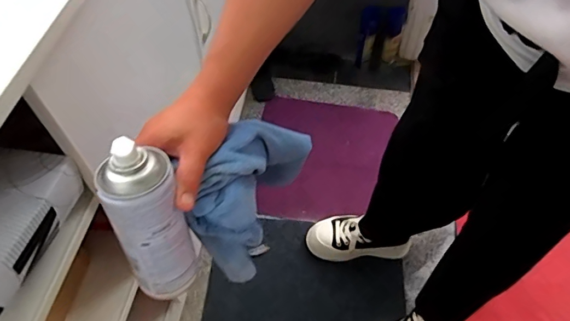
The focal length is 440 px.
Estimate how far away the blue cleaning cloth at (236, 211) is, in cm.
48.1
